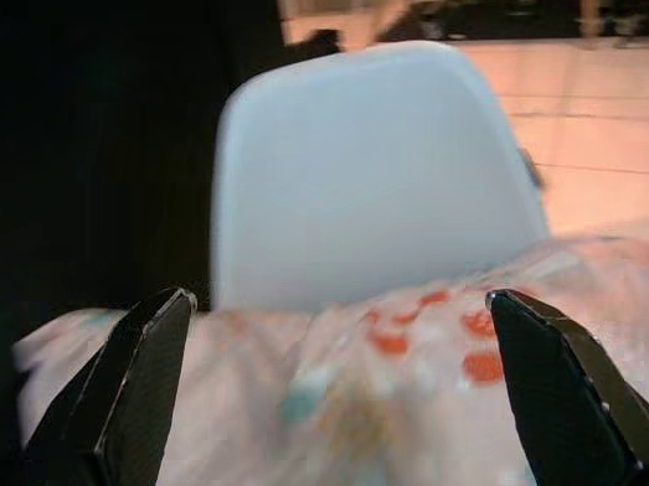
1. Find the depth of the point at [464, 127]. (in mm)
515
2. Which has the lower depth value, the point at [493, 167] or the point at [127, 361]?
point at [127, 361]
3. How far back from the lens is the point at [237, 285]? (in mm)
528
4. In this picture, how far from the camera is the point at [165, 346]? (in mm)
94
5. Of the two, the point at [214, 414] and the point at [407, 67], which one is farther back?
point at [407, 67]
